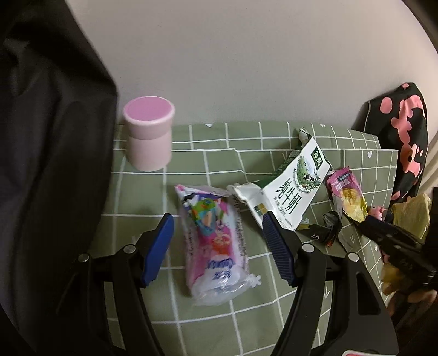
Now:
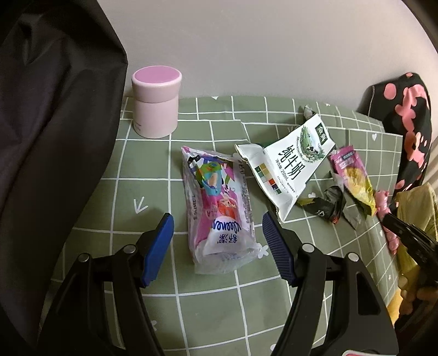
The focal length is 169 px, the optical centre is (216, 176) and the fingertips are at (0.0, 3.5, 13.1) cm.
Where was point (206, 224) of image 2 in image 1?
[202, 262]
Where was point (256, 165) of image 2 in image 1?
[254, 205]
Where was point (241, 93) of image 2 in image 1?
[235, 118]
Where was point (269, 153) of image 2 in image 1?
[267, 193]
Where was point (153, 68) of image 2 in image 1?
[145, 100]
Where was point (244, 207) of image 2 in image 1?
[238, 240]
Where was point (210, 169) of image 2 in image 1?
[205, 207]
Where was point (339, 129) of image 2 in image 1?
[334, 150]
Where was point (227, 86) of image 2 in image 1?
[220, 110]
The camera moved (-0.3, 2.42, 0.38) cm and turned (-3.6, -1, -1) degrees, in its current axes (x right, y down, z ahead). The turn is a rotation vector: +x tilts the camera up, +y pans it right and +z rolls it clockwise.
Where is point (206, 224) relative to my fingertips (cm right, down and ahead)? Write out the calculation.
Match in image 1: (202, 262)
Lens distortion: too large to triangulate
Depth by eye ≈ 11.4 cm
Right of the camera ≈ -0.7 cm
Down from the camera ≈ 3.4 cm
From the fingertips = (right, down, depth) - fingertips = (-0.7, 3.4, 11.4) - (0.0, 3.5, 13.1) = (-0.7, -0.1, -1.7) cm
Would the fingertips close on that exact spot? yes
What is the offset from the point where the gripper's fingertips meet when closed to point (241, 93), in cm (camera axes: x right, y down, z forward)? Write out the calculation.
Match in image 1: (235, 118)
Lens distortion: too large to triangulate
Depth by eye ≈ 21.8 cm
Right of the camera ≈ 3.4 cm
Down from the camera ≈ -11.9 cm
From the fingertips = (right, down, depth) - fingertips = (3.4, -11.9, 21.8) - (0.0, 3.5, 13.1) = (3.4, -15.4, 8.7) cm
Would the fingertips close on that exact spot? no
